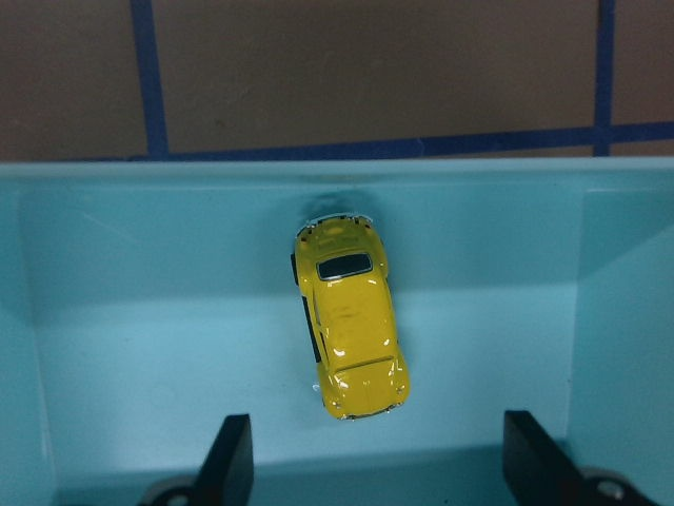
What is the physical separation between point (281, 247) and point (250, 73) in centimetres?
9.0

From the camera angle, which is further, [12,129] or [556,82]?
[556,82]

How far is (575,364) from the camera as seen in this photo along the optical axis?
0.948ft

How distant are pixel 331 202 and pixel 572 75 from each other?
0.148m

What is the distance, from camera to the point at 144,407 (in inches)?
10.58

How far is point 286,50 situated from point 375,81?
48 mm

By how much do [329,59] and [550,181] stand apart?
13.6cm

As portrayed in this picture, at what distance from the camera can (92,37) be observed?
23.8 centimetres

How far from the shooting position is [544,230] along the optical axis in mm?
272

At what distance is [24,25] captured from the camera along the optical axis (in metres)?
0.234

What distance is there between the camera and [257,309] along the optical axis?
264 millimetres

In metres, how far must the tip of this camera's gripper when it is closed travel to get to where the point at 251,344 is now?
0.123

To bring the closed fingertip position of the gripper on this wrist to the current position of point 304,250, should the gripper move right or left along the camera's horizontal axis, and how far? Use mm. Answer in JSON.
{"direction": "left", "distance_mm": 27}

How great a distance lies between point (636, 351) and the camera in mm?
247

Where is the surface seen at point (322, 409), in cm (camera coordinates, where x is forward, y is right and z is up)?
(27.9, -0.9, -8.9)

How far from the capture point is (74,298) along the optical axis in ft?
0.826

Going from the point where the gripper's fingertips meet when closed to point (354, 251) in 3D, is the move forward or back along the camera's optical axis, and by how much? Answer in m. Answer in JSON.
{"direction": "forward", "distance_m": 0.057}

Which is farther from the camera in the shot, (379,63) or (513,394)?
(513,394)

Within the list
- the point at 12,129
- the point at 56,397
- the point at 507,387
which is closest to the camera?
the point at 12,129

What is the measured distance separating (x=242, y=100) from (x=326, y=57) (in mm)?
48

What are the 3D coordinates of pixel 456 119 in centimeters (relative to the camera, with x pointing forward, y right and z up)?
(26.2, 6.3, 7.1)

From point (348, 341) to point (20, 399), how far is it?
171mm

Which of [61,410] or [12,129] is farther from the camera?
[61,410]

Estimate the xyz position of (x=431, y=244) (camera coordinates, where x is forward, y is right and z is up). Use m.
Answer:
(0.267, 0.050, 0.005)

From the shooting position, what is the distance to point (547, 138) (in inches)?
10.56

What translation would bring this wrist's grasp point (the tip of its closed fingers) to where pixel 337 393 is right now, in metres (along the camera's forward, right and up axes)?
(0.064, -0.013, -0.007)

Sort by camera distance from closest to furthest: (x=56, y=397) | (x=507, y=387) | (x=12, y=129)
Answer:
(x=12, y=129) → (x=56, y=397) → (x=507, y=387)
